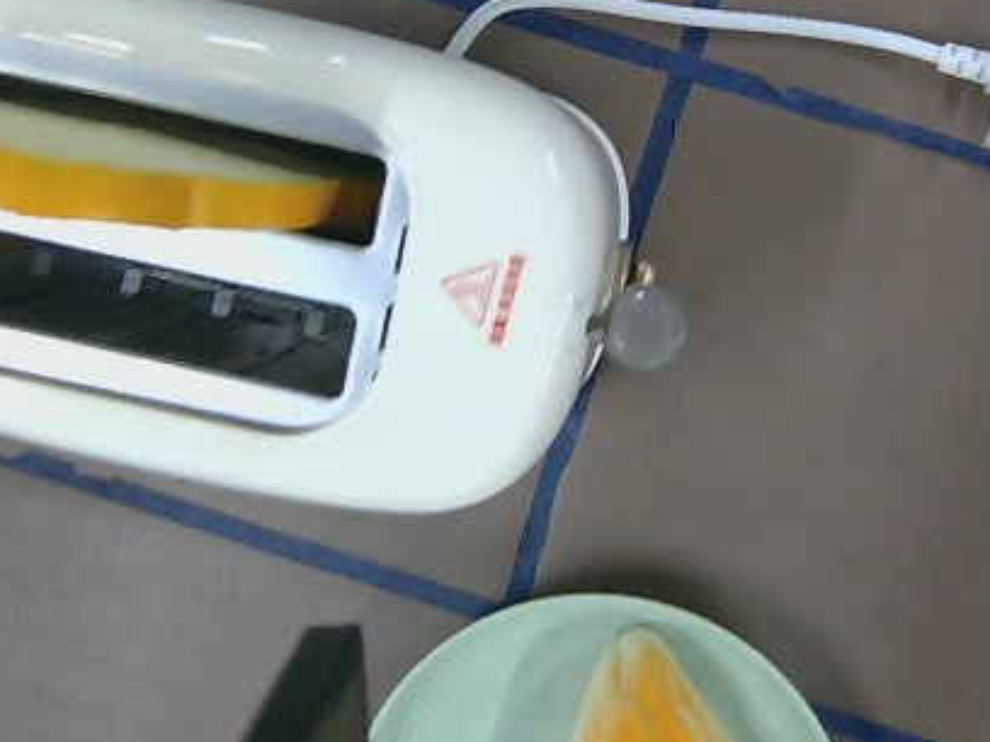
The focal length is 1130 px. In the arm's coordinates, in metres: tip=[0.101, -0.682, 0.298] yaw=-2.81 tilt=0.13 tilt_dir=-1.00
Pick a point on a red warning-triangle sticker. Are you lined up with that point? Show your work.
Red warning-triangle sticker: at (481, 292)
Going straight down, the gripper lands at: (672, 387)
Error right in the picture ≈ -0.050 m
Error up in the picture ≈ 0.045 m
Picture right, in the arm's axes = (cos(yaw), sin(yaw)) = (cos(-2.81), sin(-2.81)) = (-0.946, -0.326)
Picture up, in the arm's axes = (-sin(yaw), cos(yaw)) = (0.326, -0.946)
Move = error right × picture right + error up × picture up = -0.050 × (-0.946, -0.326) + 0.045 × (0.326, -0.946) = (0.062, -0.026) m
Target = tip + move = (0.101, -0.682) + (0.062, -0.026) = (0.163, -0.708) m
Length of the move = √(0.062² + (-0.026)²) = 0.067 m
Lined up (within 0.02 m)? 0.067 ≥ 0.02, so no
